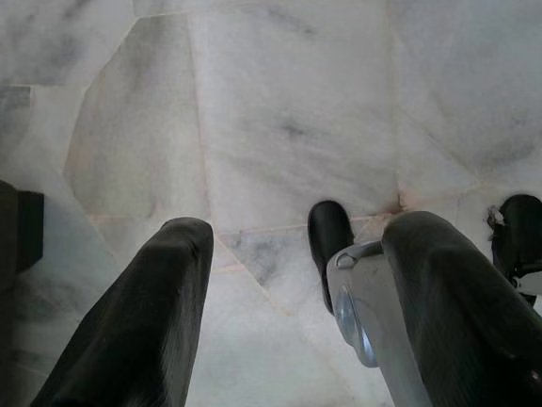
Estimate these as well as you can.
Operator: what depth is the point at column 267, row 163 at
Reply in plain English.
Robot: Maybe 622mm.
Operator: How far is the point at column 223, row 153 located from the point at column 267, row 163? Reply in plain English.
Robot: It comes to 75mm.
Operator: Give the depth of the point at column 406, row 122 relative to the camera. Reply in plain English.
Robot: 604mm.
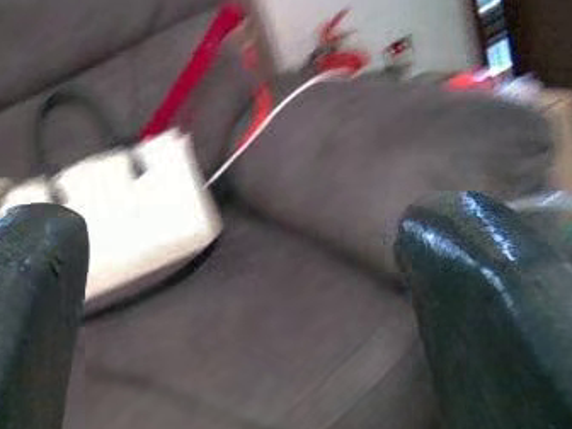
Operator: what depth is the point at column 150, row 155 at
Reply in plain English.
Robot: Maybe 1010mm.
Operator: How far is the point at column 404, row 402 located from the point at column 343, row 421? Reply in plain English.
Robot: It comes to 81mm.
Operator: Give the depth of the point at column 343, row 421 relative to the camera. Reply in plain English.
Robot: 798mm.
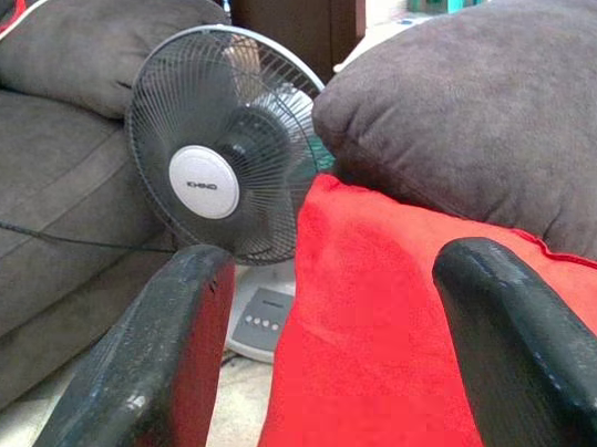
Operator: what depth is the point at column 403, row 240 at
Reply in plain English.
Robot: Maybe 334mm.
Operator: How far is the point at column 65, row 107 located from the point at column 403, row 240? Reply in plain English.
Robot: It comes to 655mm.
Operator: Give the depth of the point at column 192, row 307 relative to the camera. Reply in plain English.
Robot: 72mm.
